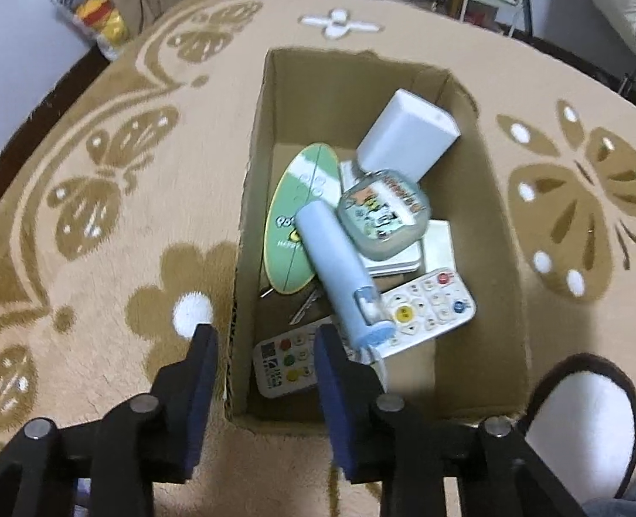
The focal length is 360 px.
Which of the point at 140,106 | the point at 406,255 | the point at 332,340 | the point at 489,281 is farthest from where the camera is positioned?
the point at 140,106

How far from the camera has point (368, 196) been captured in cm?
23.7

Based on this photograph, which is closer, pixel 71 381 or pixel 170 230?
pixel 71 381

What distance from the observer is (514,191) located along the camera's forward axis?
324 millimetres

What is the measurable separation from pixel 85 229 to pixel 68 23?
1.093 m

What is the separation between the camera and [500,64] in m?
0.415

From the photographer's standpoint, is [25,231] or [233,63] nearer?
[25,231]

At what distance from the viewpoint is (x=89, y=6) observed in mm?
749

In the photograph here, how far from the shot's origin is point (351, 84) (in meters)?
0.256

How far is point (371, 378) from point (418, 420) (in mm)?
21

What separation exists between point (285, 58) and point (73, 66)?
118.9 centimetres

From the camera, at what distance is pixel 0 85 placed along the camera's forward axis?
2.195 ft

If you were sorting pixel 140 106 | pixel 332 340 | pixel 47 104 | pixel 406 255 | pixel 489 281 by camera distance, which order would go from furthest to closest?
pixel 47 104 > pixel 140 106 > pixel 406 255 > pixel 489 281 > pixel 332 340

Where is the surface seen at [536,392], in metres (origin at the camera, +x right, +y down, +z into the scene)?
(0.187, 0.112, 0.249)

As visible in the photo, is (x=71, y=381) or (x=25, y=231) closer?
(x=71, y=381)

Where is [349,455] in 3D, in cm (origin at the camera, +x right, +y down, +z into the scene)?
(0.8, 4.3, 7.1)

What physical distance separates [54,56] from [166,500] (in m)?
1.290

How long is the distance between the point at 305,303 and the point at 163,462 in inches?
7.91

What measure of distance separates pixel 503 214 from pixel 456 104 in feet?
0.322

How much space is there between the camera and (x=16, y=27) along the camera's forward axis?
62.2cm

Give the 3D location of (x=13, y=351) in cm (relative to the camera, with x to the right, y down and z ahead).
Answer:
(-27.4, 9.2, 23.7)

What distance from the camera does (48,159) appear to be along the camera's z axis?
1.076 feet

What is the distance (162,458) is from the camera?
0.064 metres
